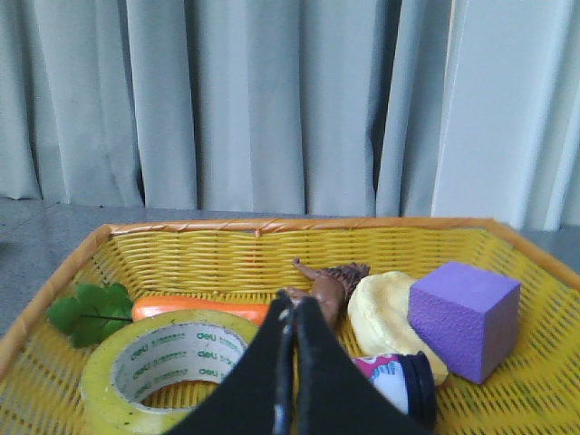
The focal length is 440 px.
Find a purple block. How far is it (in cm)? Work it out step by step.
Position in the image: (464, 305)
Endpoints: (409, 305), (516, 337)
Size in pixels = √((516 − 409)² + (337 − 305)²) = 112 px
Actual size ≈ 8.4 cm
Distance from the camera = focal length × actual size / size in pixels = 440 × 8.4 / 112 = 33.0 cm
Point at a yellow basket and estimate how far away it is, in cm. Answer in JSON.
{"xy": [218, 260], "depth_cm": 43.0}
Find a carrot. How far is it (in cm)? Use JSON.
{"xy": [149, 305], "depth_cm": 34.7}
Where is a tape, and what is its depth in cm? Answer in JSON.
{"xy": [159, 351], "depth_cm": 30.8}
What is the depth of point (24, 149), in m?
0.65
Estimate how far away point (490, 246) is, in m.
0.42
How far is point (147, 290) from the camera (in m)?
0.43
